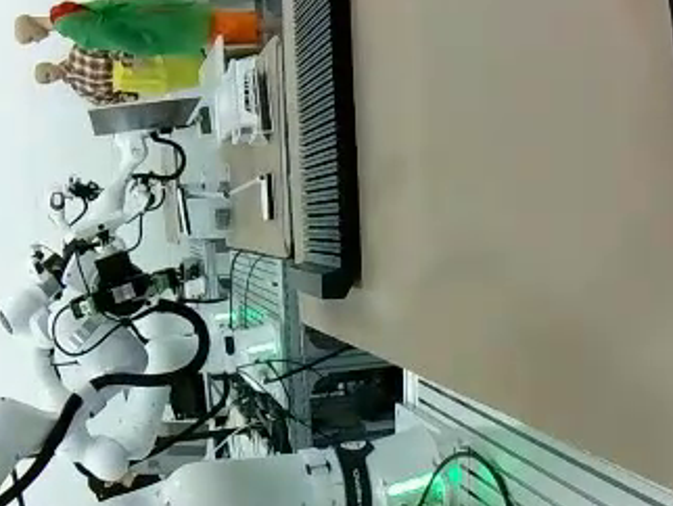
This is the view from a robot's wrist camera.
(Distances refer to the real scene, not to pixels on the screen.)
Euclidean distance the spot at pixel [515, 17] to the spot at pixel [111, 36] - 3.82 m
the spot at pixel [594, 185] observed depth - 0.44 m
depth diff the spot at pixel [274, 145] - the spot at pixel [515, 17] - 1.50 m
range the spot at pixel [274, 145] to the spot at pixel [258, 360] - 0.61 m
